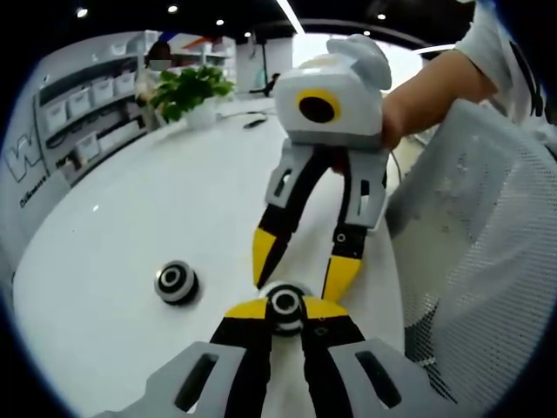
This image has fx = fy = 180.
**Question:** What distance separates the wheel near (286, 300) from point (258, 141), in m? Answer in JSON.
**Answer:** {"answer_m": 0.40}

**Question:** Less than 0.16 metres from the camera: is that where the wheel near (286, 300) is? Answer in JSON.
**Answer:** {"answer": true}

**Question:** Which sits in front relative to the camera, point (257, 111) or point (267, 216)? Answer in JSON.
**Answer:** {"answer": "point (267, 216)"}

**Question:** For point (262, 266) and point (141, 226), whose distance to the camera is larger? Answer in JSON.
**Answer:** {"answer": "point (141, 226)"}

**Question:** Which is farther away in this picture, point (357, 246) or point (258, 141)? Answer in JSON.
**Answer:** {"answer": "point (258, 141)"}

**Question:** What's the camera depth reading for point (309, 217), in m? Answer in JSON.
**Answer:** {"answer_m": 0.21}

